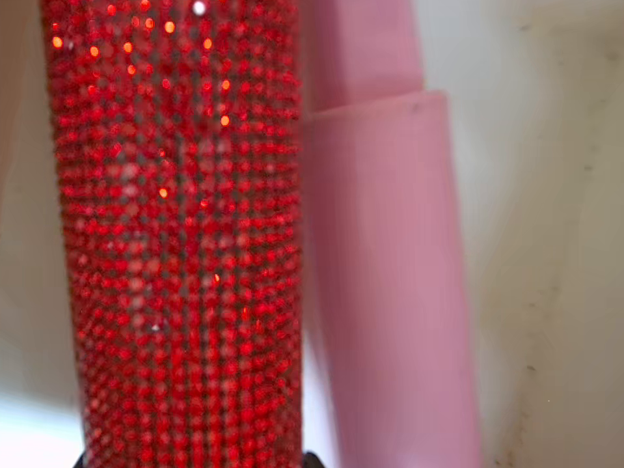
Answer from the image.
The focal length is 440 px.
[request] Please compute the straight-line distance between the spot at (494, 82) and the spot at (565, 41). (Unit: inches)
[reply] 0.8 inches
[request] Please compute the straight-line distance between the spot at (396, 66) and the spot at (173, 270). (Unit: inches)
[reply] 2.6 inches
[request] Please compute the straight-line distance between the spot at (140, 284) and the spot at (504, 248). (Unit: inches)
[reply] 4.6 inches
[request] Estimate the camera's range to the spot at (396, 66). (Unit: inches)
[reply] 4.0 inches
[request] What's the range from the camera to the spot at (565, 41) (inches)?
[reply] 5.3 inches
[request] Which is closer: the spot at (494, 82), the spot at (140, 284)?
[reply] The spot at (140, 284)
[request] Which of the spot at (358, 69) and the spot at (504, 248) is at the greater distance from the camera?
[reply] The spot at (504, 248)
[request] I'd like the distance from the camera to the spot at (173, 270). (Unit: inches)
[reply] 2.4 inches
